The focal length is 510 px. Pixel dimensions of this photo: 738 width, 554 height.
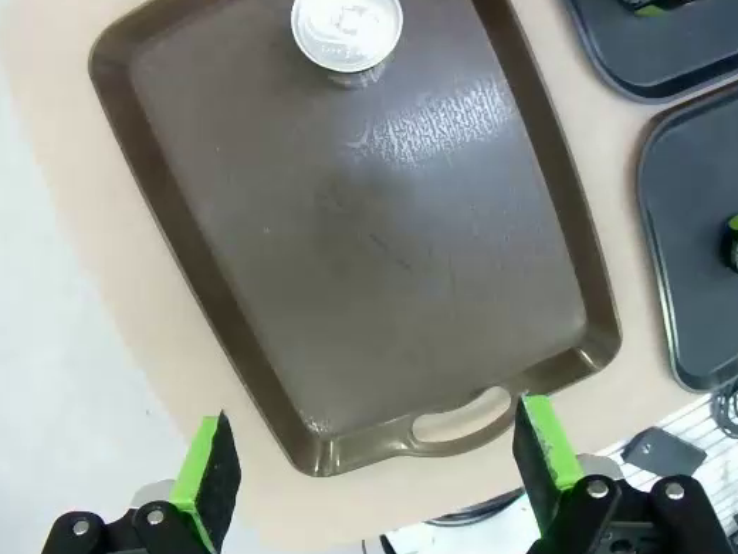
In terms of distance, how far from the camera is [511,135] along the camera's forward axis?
35.0cm

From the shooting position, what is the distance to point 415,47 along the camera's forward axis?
0.331 metres

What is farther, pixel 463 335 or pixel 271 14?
pixel 463 335

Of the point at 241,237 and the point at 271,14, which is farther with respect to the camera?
the point at 241,237

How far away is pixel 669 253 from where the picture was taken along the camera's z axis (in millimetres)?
379

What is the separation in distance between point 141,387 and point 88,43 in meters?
0.292

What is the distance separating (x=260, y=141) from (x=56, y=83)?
179 mm

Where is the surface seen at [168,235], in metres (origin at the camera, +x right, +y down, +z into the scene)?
(-0.143, -0.030, 0.348)

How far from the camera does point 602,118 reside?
348 millimetres

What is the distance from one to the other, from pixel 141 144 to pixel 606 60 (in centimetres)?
34.9

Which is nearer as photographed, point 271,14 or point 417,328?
point 271,14

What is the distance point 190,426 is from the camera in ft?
1.401

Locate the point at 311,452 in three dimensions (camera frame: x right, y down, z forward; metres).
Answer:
(-0.048, 0.150, 0.420)

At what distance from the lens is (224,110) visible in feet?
1.123

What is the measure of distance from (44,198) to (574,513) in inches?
16.72

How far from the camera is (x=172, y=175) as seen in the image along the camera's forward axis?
0.356 m

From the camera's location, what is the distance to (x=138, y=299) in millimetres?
388
